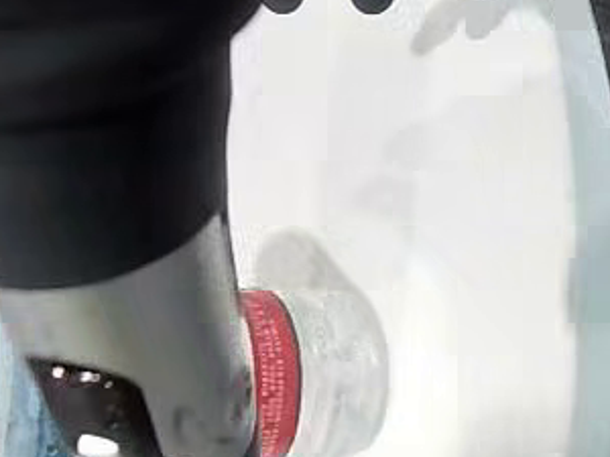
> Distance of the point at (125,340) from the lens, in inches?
2.6
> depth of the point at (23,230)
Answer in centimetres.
5.7
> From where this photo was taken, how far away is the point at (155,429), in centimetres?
7.3
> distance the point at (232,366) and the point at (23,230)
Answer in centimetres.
3.1
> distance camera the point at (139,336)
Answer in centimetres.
6.6
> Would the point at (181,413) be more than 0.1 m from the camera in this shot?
No
